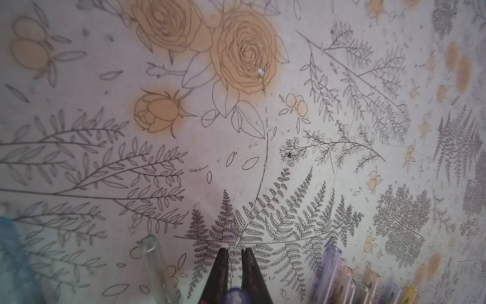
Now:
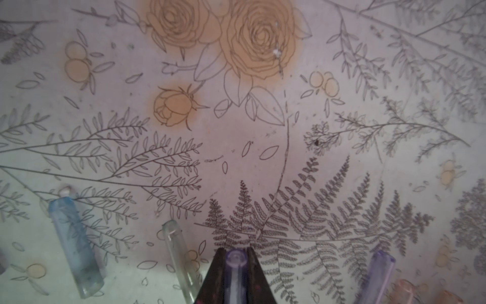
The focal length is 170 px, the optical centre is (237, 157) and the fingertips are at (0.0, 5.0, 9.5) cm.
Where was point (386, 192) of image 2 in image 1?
[336, 197]
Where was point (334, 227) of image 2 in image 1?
[299, 228]
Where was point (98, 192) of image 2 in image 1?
[52, 208]
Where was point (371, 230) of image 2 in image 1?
[325, 228]
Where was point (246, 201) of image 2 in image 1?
[228, 210]
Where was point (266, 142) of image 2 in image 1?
[248, 153]
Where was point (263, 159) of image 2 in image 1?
[245, 169]
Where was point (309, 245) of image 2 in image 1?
[280, 247]
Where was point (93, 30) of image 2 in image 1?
[58, 9]
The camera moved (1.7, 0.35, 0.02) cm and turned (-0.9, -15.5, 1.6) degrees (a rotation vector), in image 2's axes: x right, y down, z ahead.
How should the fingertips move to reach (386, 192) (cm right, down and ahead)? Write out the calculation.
Same point in image 1: (336, 197)
Lens distortion: small
With the camera's turn undone = (336, 197) rotated by (0.9, 15.5, -1.6) degrees = (412, 199)
Parallax in x = 412 - 386 = 26 px
Pixels from centre = 412 - 237 = 175 px
Depth = (focal length * move right - pixels from centre * move ahead) / parallax = (170 * 1.7 - 175 * 0.02) / 26 = (289 - 3.5) / 26 = 285.5 / 26 = 11.0 cm
Right of the camera: about 9.7 cm
Down from the camera: about 2.1 cm
From the fingertips = (right, down, depth) - fingertips = (9.7, 2.1, 11.0) - (0.0, 5.0, 9.5) = (9.7, -2.9, 1.5) cm
Is that point where the fingertips would close? no
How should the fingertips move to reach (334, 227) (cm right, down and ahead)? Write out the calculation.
Same point in image 1: (299, 228)
Lens distortion: small
With the camera's turn undone = (299, 228) rotated by (0.9, 15.5, -1.6) degrees = (360, 233)
Parallax in x = 360 - 334 = 26 px
Pixels from centre = 360 - 237 = 123 px
Depth = (focal length * move right - pixels from centre * move ahead) / parallax = (170 * 1.7 - 123 * 0.02) / 26 = (289 - 2.46) / 26 = 286.54 / 26 = 11.0 cm
Right of the camera: about 6.3 cm
Down from the camera: about 4.2 cm
From the fingertips = (right, down, depth) - fingertips = (6.3, 4.2, 11.0) - (0.0, 5.0, 9.5) = (6.3, -0.8, 1.5) cm
Is that point where the fingertips would close? no
